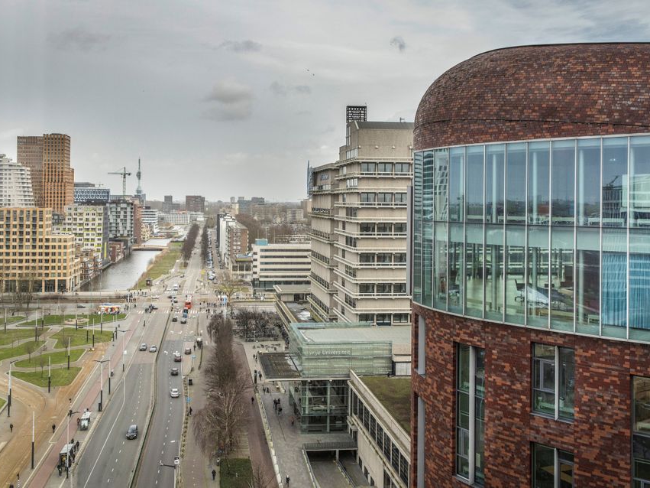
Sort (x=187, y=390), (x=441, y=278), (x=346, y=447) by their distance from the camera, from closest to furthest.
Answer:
(x=441, y=278), (x=346, y=447), (x=187, y=390)

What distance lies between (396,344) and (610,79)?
136ft

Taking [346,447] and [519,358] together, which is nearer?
[519,358]

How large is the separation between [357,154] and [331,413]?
94.7ft

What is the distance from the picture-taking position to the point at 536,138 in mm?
17585

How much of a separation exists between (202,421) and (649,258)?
4549 centimetres

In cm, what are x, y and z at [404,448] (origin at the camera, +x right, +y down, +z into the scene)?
(475, 1220, 3887)

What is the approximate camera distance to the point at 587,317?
1669 cm

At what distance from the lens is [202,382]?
3023 inches

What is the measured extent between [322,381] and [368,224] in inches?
829

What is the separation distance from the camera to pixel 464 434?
2008 cm

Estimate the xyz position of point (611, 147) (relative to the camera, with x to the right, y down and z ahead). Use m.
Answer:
(7.26, -2.45, 16.35)

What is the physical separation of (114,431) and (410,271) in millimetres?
44656

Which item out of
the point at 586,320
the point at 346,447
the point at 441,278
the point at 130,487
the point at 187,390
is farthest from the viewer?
the point at 187,390

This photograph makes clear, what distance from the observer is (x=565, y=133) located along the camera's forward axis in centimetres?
1702

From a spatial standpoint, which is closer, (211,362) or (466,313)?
(466,313)

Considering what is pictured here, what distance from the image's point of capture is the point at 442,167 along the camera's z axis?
2020 centimetres

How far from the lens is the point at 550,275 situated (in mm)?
17450

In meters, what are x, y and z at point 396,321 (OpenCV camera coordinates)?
(8.03, 8.66, 72.73)

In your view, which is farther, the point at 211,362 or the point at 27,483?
the point at 211,362

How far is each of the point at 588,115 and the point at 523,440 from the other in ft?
29.4

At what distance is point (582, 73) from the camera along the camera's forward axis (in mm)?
16899

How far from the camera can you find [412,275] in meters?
22.5
